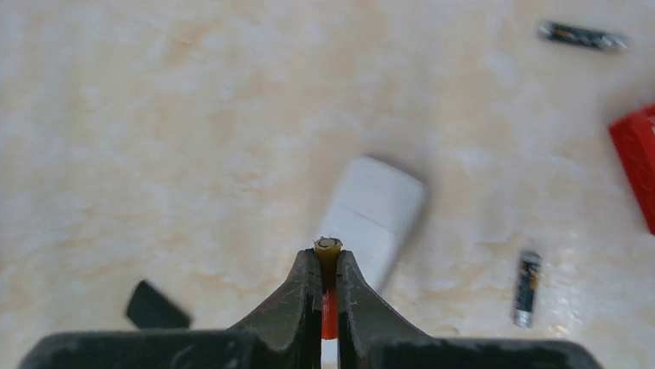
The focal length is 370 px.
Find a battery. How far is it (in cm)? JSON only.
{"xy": [530, 265], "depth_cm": 21.1}
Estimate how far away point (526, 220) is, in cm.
21.9
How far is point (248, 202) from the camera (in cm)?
28.4
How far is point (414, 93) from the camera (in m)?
0.24
